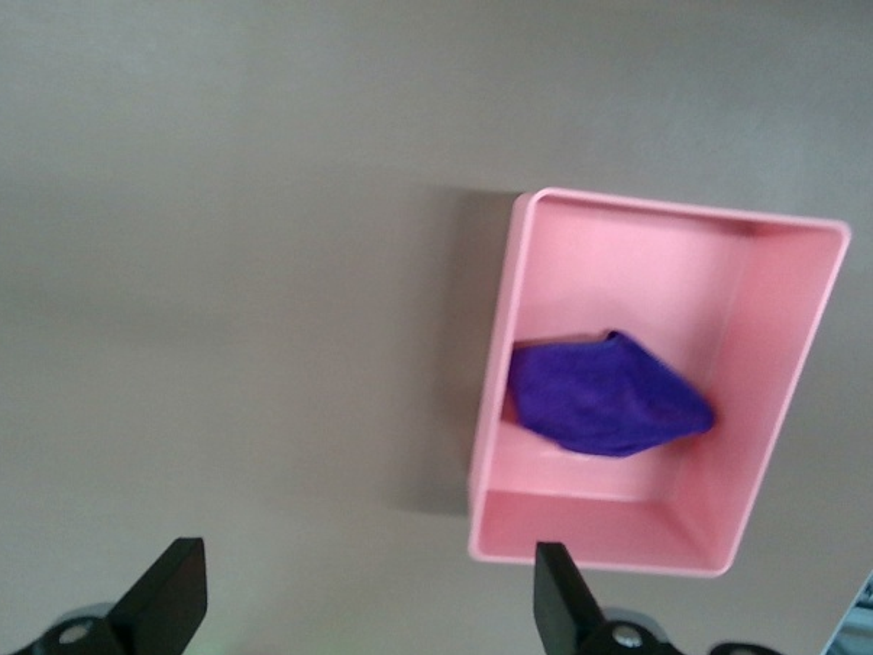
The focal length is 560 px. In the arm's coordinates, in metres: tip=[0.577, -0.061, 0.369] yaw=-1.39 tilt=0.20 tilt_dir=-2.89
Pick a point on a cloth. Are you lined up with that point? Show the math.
Cloth: at (607, 394)
Where the gripper would land: (391, 290)
Error right in the image ≈ 0.198 m
Error up in the image ≈ -0.093 m
Image right, in the arm's axes = (cos(yaw), sin(yaw)) = (cos(-1.39), sin(-1.39)) = (0.180, -0.984)
Image up, in the arm's axes = (-sin(yaw), cos(yaw)) = (0.984, 0.180)
Move = error right · image right + error up · image up = 0.198 · (0.180, -0.984) + (-0.093) · (0.984, 0.180) = (-0.056, -0.212) m
Goal = tip + move = (0.577, -0.061) + (-0.056, -0.212) = (0.521, -0.273) m
Distance to move = √((-0.056)² + (-0.212)²) = 0.219 m
Lined up (within 0.02 m)? 0.219 ≥ 0.02, so no
